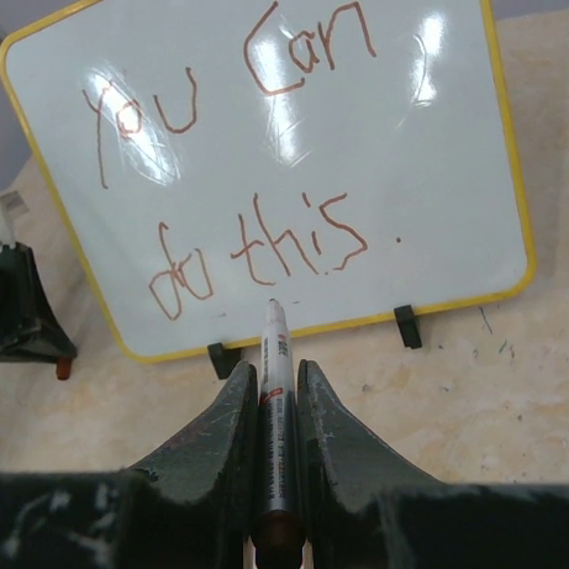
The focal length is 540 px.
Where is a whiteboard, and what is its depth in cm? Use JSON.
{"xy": [272, 138], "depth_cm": 37.4}
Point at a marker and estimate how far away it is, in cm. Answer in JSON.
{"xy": [279, 536], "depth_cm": 9.2}
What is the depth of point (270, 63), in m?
0.355
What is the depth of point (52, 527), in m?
0.032
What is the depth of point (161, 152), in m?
0.399
